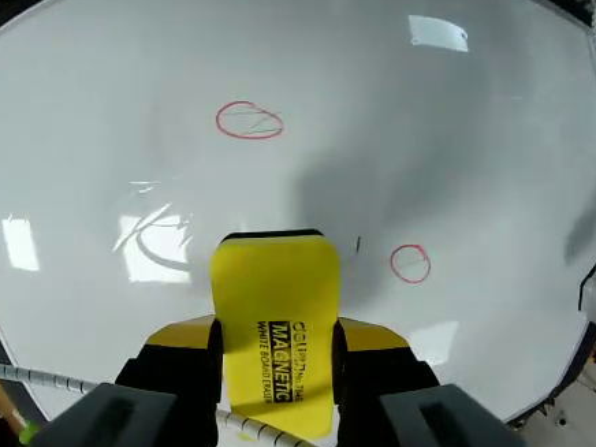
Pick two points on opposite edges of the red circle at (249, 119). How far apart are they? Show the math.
Actual span: about 4.4 cm
Endpoints: (215, 117), (282, 122)
Span in pixels = sqrt((282 - 215)^2 + (122 - 117)^2) = 67 px
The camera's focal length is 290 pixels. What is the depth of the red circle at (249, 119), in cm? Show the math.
Depth = focal length * actual span / span in pixels = 290 * 4.4 / 67 = 19.0 cm
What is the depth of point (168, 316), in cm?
20.2
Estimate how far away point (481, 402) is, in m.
0.223
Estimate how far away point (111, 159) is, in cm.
18.6
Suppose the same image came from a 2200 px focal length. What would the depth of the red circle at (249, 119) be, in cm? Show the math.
Depth = focal length * actual span / span in pixels = 2200 * 4.4 / 67 = 144.5 cm
